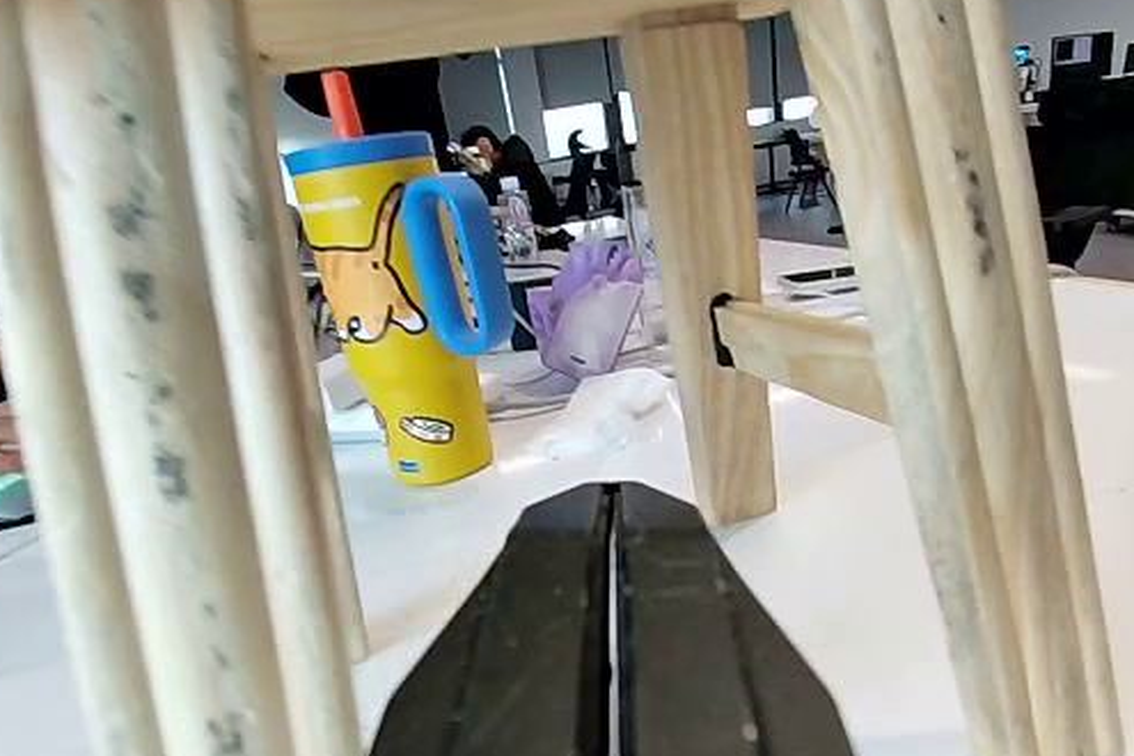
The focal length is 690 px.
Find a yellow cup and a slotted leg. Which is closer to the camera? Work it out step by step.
Yellow cup: at (372, 193), depth ~ 38.8 cm
Slotted leg: at (1018, 681), depth ~ 17.3 cm
Comparison: 17.3 < 38.8
Answer: slotted leg
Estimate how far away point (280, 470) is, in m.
0.117
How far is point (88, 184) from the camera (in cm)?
10.2
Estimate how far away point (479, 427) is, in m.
0.470
